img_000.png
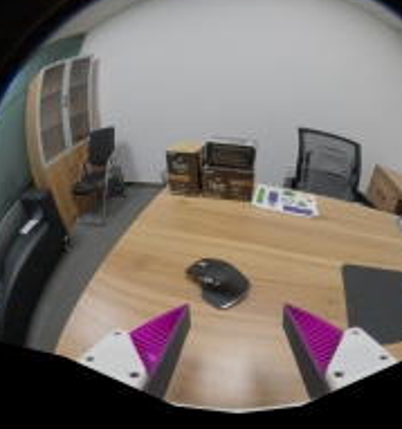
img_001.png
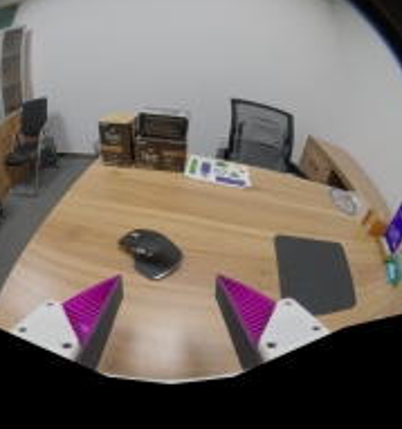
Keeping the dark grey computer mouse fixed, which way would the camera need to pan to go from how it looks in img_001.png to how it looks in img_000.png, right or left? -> left
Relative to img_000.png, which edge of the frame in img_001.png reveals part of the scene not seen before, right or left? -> right
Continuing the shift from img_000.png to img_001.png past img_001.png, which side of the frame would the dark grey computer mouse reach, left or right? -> left
